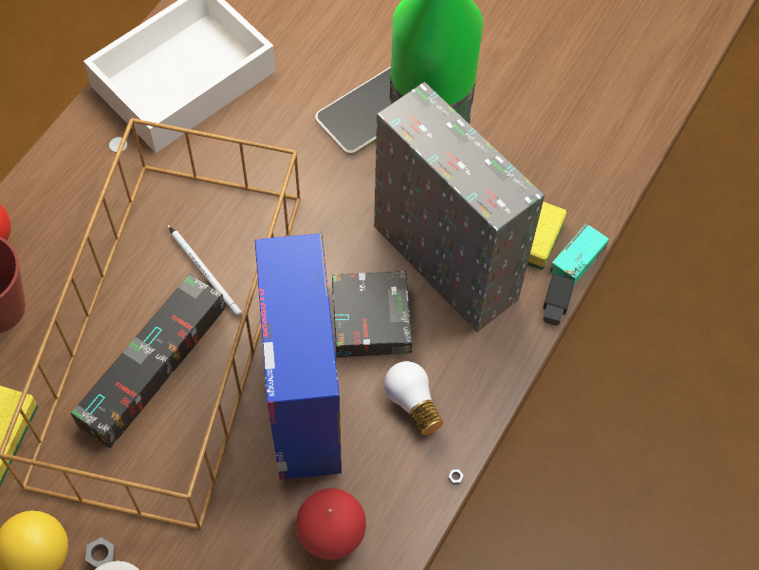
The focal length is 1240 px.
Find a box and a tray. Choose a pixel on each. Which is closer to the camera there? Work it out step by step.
Box: at (453, 205), depth ≈ 116.0 cm
Tray: at (180, 67), depth ≈ 145.7 cm
Depths: 116.0 < 145.7
Answer: box
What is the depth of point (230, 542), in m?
1.19
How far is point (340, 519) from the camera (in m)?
1.14
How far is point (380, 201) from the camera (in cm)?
130.2
